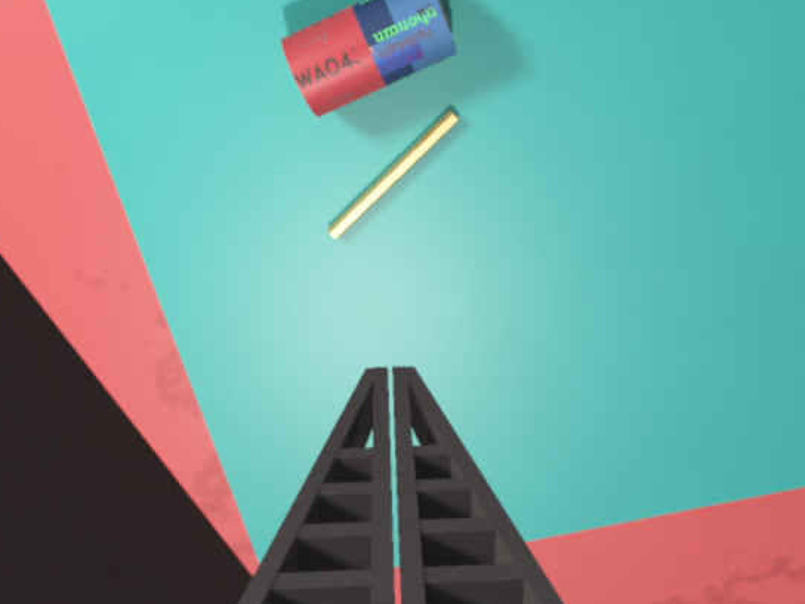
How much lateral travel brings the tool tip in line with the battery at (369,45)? 5 mm left.
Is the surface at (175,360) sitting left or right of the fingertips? Left.
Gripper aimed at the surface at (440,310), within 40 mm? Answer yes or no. No.
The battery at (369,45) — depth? 285 mm.
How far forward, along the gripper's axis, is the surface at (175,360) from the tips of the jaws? 216 mm.
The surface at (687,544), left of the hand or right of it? Right.
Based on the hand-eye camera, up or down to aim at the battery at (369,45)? Up.
